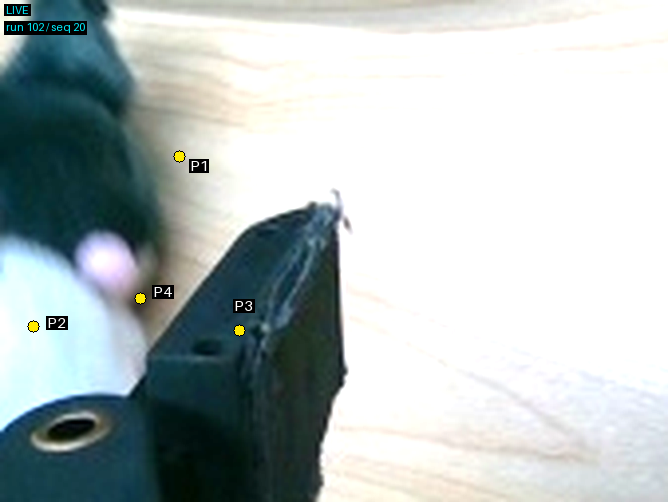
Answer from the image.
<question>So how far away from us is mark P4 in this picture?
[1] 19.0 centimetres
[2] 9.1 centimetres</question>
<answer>1</answer>
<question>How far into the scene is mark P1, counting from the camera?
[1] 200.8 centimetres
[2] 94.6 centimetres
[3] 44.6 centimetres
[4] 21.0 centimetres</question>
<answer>4</answer>
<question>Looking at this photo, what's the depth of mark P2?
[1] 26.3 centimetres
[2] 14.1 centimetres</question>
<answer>2</answer>
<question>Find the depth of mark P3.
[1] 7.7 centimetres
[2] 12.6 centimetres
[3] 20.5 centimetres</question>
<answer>1</answer>
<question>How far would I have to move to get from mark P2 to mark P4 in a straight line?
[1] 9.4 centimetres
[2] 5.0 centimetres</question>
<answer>2</answer>
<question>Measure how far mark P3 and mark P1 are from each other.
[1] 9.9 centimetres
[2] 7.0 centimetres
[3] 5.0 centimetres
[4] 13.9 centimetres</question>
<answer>4</answer>
